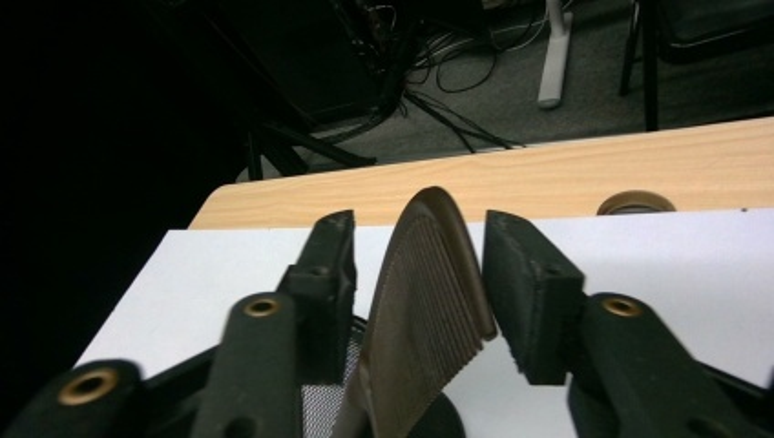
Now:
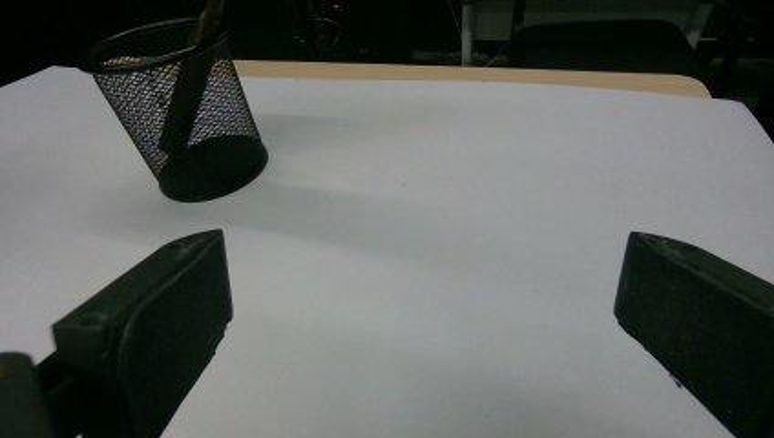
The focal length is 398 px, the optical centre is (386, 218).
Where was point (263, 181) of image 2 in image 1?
out of view
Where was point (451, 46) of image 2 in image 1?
out of view
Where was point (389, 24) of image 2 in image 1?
out of view
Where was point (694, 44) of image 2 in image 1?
out of view
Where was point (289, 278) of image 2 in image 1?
out of view
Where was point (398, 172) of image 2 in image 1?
out of view
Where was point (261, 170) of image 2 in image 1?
out of view
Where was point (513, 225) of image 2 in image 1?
out of view
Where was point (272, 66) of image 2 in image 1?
[382, 179]
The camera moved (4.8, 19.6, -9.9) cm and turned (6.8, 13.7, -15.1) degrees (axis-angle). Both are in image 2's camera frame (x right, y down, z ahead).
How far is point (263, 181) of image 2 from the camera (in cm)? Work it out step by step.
Same point in image 1: out of view, so can't triangulate
Depth ≈ 29.1 cm
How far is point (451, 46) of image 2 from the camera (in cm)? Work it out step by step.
Same point in image 1: out of view, so can't triangulate
Depth ≈ 181.4 cm
